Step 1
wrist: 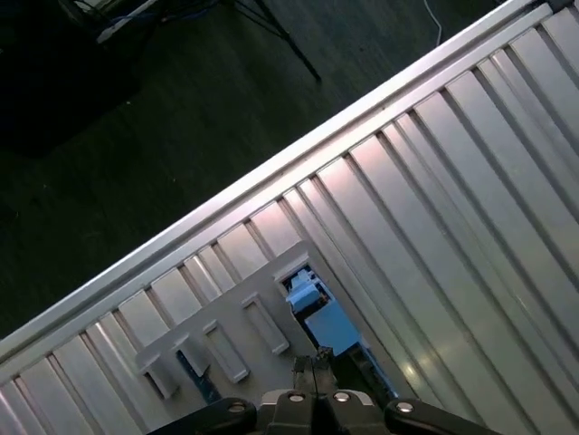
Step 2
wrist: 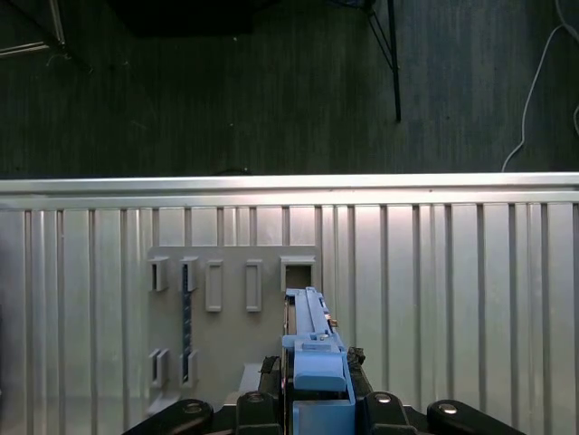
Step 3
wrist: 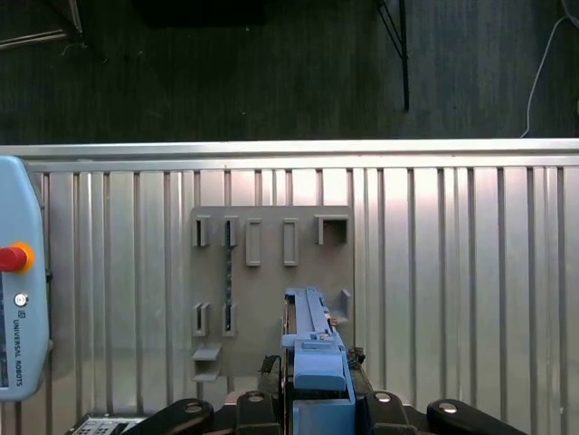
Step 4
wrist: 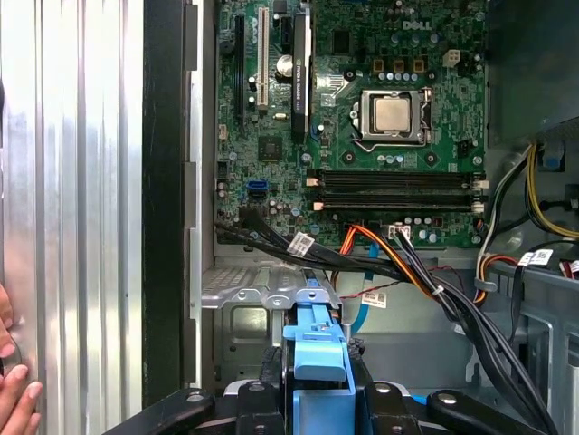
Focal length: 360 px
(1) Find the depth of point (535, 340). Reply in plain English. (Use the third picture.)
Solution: The distance from the camera to point (535, 340) comes out to 46.8 cm.
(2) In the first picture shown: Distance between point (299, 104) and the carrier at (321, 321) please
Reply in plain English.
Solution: The distance from point (299, 104) to the carrier at (321, 321) is 107.9 cm.
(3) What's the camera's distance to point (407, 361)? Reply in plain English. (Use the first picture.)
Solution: Relative to the camera, point (407, 361) sits at a depth of 35.3 cm.
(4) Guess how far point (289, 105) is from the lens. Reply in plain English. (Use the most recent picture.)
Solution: The camera is separated from point (289, 105) by 32.1 cm.
